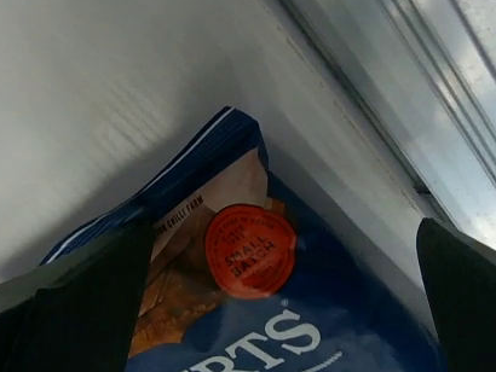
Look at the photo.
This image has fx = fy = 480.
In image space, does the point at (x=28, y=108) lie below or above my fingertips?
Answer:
above
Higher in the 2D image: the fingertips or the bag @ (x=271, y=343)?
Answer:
the fingertips
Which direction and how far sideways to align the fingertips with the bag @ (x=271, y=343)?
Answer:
left: 0.4 cm
